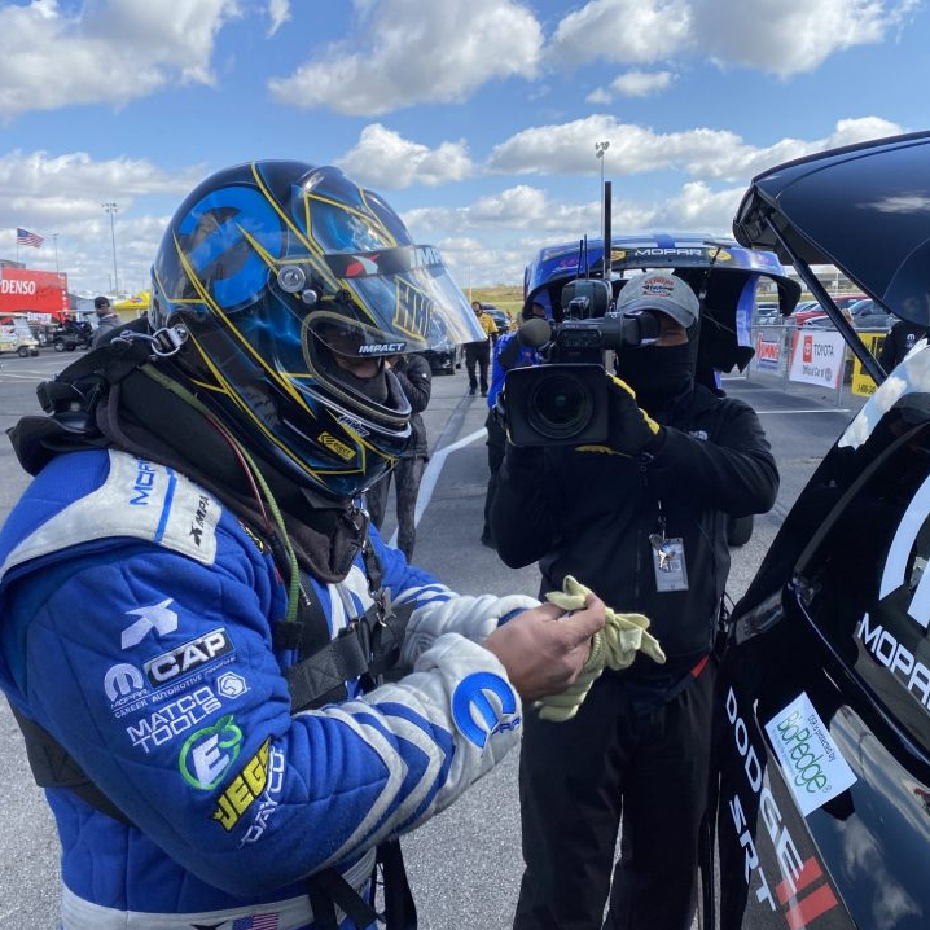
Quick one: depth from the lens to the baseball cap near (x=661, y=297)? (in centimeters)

Approx. 178.5 centimeters.

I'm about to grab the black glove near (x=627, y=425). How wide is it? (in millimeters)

Approx. 126 millimeters.

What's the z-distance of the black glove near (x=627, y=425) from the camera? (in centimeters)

Approx. 160.1 centimeters.

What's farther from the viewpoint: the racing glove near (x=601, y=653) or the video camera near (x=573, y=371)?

The video camera.

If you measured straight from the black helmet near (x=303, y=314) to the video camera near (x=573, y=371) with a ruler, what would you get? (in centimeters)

Approx. 52.1 centimeters.

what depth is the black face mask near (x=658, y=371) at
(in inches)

Approx. 70.9 inches.

